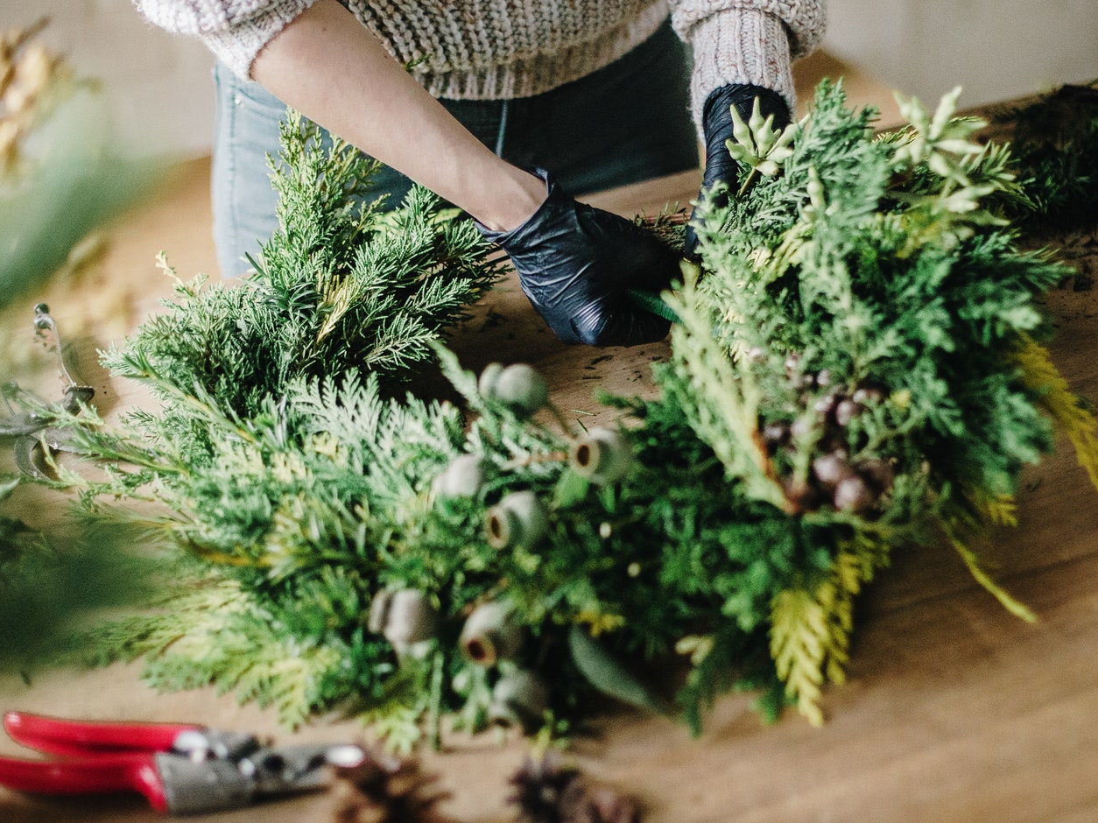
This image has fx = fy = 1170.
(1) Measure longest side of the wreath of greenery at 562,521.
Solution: 48.9 cm
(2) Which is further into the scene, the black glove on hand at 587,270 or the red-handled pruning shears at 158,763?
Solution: the black glove on hand
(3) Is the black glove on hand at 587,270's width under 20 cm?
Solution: yes
